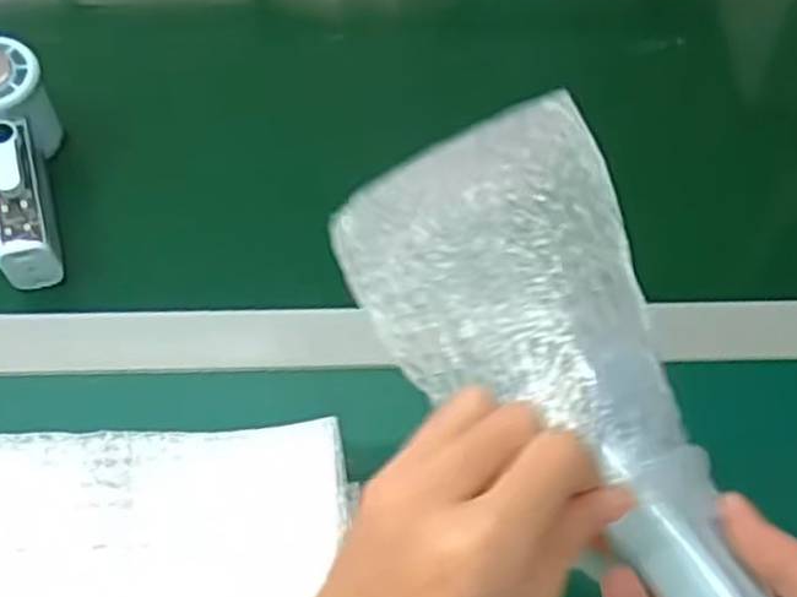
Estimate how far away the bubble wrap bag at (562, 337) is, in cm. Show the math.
Endpoints: (561, 91), (722, 560)
Physical size ≈ 19.9 cm
Size in pixels = √((722 − 561)² + (560 − 91)²) = 496 px
Focal length ≈ 860 px
Distance = focal length × physical size ÷ size in pixels = 860 × 19.9 ÷ 496 = 34.5 cm
